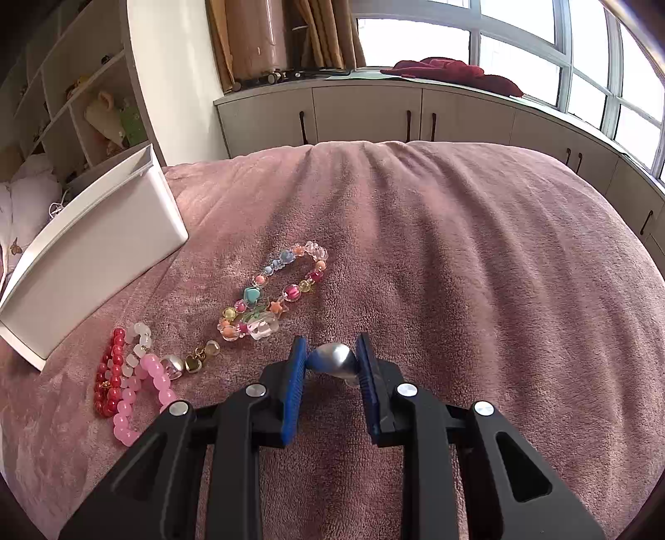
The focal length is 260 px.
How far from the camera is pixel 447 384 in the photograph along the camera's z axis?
110 mm

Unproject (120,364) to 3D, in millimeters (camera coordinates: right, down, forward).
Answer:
(-166, 69, 140)

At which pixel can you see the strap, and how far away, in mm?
(274,291), 173 mm

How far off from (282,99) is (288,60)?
40.0 centimetres

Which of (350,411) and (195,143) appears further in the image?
(195,143)

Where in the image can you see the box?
[96, 249]

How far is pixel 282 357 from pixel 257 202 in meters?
0.19

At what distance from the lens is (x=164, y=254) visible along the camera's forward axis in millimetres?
230

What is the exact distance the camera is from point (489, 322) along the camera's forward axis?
126 millimetres

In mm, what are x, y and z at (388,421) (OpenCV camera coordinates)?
(18, 45, 69)

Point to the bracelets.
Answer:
[125,382]

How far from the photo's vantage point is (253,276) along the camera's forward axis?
185 mm

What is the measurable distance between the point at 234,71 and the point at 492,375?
1173 millimetres

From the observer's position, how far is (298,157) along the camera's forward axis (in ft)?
1.13

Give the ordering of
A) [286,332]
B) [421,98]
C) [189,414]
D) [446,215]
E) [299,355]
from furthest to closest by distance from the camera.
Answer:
[421,98] → [446,215] → [286,332] → [299,355] → [189,414]

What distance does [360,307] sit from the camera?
15.0cm

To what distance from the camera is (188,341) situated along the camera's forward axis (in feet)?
0.53

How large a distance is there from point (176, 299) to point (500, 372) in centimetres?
23.3

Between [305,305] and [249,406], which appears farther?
[305,305]

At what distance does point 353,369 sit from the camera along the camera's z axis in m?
0.11
